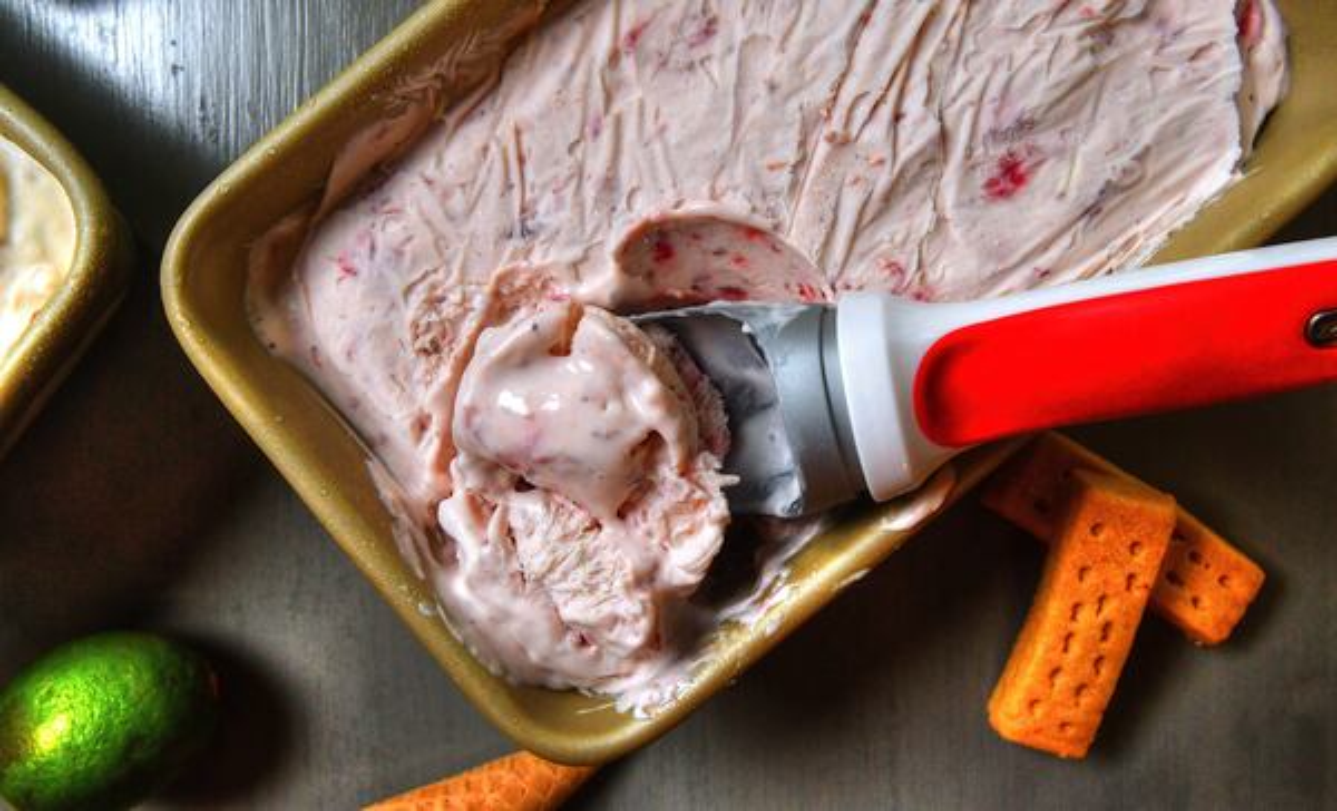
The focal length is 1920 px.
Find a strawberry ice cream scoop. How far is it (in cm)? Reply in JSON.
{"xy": [578, 493], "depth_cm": 44.3}
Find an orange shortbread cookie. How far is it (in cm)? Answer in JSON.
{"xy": [1084, 616], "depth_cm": 49.3}
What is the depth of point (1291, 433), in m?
0.51
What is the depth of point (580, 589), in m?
0.45
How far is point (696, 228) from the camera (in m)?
0.45
